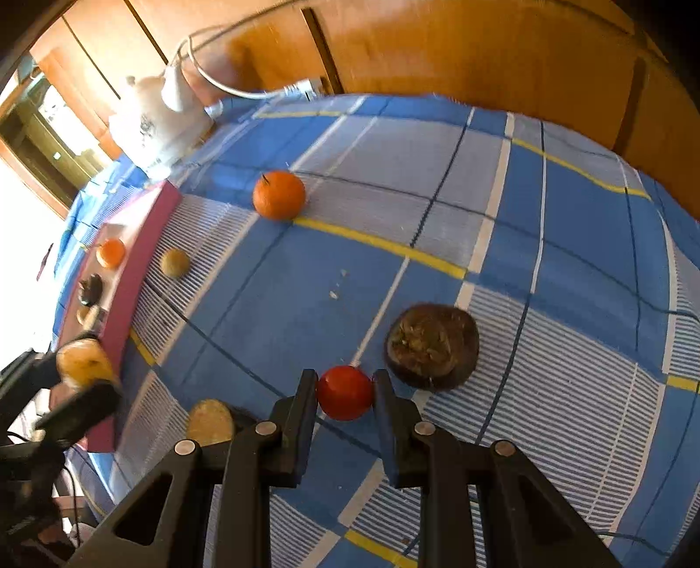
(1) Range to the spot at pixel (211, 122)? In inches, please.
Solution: Somewhere near 13.1 in.
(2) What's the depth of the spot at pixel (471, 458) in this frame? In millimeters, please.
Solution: Roughly 65 mm from the viewpoint.
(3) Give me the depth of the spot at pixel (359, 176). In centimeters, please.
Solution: Its depth is about 19.7 cm.
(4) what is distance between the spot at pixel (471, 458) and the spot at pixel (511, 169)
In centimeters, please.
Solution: It comes to 20.7 cm.
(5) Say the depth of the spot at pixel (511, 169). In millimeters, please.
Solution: Roughly 164 mm.
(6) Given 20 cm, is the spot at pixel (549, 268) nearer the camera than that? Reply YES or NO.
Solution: YES
